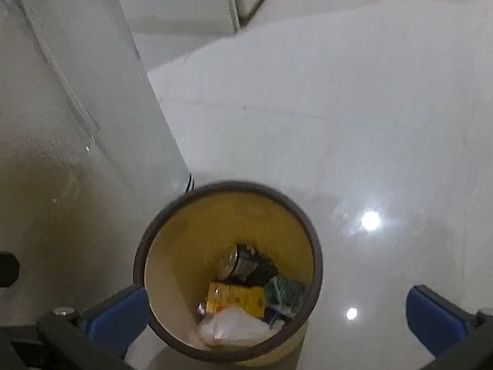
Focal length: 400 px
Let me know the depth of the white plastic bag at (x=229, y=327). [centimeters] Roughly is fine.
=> approx. 59 centimeters
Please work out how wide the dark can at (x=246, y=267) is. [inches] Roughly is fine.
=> approx. 3 inches
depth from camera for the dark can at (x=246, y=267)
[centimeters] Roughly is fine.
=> approx. 66 centimeters
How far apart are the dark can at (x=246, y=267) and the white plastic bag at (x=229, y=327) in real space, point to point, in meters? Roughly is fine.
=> approx. 0.11 meters
